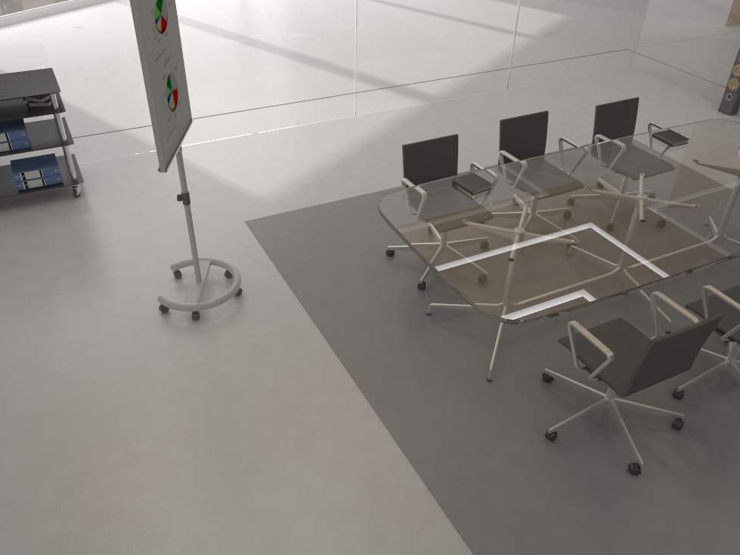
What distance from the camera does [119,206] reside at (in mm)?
5181

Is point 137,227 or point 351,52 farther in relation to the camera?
point 351,52

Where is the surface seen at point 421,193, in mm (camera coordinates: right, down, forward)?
(301, -490, 3935)

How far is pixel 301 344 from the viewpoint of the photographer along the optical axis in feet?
12.9

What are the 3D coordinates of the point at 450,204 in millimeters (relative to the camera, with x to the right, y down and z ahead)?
(459, -417, 3839)

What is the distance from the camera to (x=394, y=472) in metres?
3.19

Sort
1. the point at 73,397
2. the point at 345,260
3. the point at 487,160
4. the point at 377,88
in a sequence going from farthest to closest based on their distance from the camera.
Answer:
the point at 377,88 > the point at 487,160 > the point at 345,260 > the point at 73,397

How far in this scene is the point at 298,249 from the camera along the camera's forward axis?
4739 mm

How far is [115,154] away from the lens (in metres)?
5.85

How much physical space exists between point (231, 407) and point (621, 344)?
2.01m

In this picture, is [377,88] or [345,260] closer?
[345,260]

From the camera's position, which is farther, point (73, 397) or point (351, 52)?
point (351, 52)

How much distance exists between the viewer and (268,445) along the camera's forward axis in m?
3.30

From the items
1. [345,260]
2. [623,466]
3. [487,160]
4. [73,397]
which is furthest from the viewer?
[487,160]

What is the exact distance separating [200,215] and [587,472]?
332 centimetres

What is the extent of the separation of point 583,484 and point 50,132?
4.53 meters

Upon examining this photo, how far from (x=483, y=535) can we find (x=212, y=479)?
127cm

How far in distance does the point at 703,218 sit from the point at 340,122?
148 inches

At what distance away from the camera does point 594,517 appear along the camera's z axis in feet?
9.85

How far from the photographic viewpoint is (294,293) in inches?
170

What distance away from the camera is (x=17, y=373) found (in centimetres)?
367

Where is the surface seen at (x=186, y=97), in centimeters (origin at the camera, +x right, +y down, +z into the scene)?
(-104, -102, 382)

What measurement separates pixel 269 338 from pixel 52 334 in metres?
1.28
